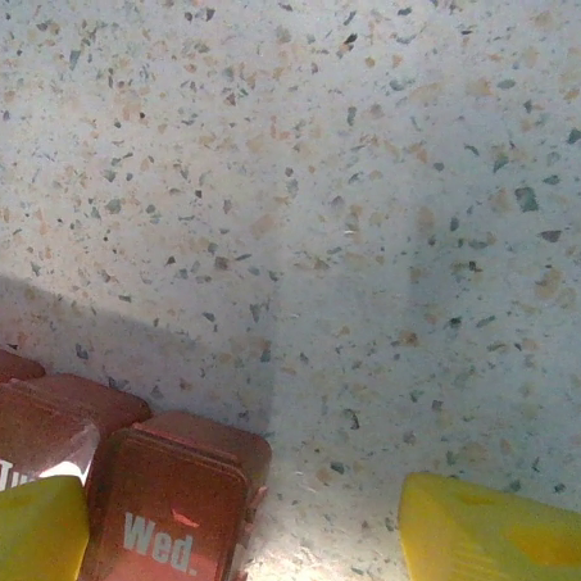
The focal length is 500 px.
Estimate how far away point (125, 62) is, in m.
0.11
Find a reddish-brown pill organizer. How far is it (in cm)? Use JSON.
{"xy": [176, 488], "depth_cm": 9.0}
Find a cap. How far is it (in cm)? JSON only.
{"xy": [42, 426], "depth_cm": 9.7}
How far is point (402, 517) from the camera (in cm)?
9.2
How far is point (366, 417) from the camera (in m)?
0.10
